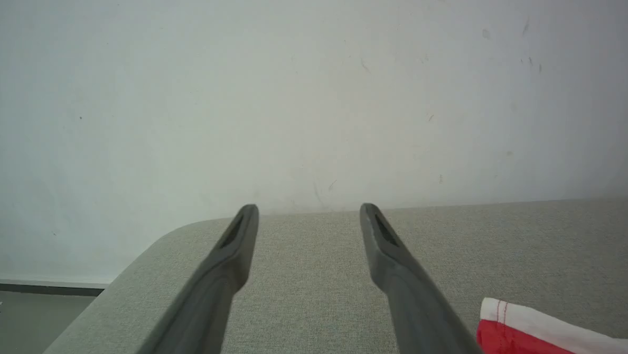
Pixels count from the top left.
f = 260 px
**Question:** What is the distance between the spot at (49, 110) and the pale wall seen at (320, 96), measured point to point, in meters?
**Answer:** 0.615 m.

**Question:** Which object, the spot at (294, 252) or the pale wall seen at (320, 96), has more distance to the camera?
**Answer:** The pale wall seen at (320, 96).

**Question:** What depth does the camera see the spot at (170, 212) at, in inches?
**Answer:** 26.1 in.

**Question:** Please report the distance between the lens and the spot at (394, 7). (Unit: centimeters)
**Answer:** 40.3 cm.

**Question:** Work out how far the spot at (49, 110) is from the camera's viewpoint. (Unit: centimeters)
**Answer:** 56.4 cm.

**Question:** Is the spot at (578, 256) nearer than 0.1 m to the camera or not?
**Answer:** No.

